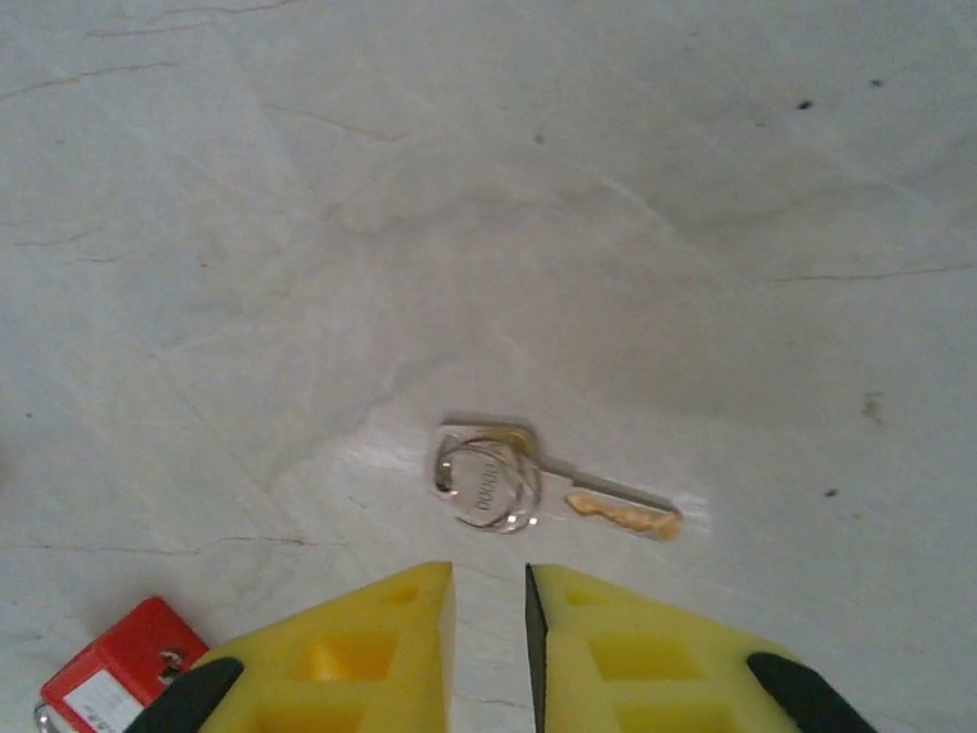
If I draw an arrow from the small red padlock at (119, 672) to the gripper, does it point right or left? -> Right.
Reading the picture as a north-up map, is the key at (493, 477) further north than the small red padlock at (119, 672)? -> Yes.
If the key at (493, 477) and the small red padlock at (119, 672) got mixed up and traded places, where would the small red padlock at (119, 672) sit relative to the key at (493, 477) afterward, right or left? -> Right.
